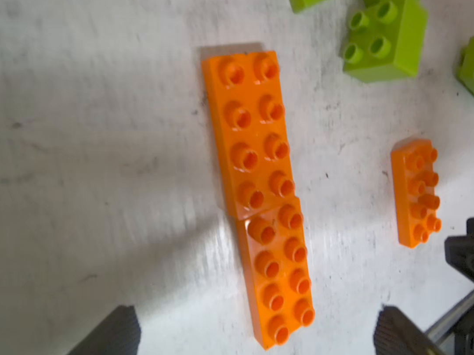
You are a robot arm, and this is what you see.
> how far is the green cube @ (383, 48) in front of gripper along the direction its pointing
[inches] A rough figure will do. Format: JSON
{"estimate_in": 3}
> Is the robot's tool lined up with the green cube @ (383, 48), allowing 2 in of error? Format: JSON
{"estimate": false}
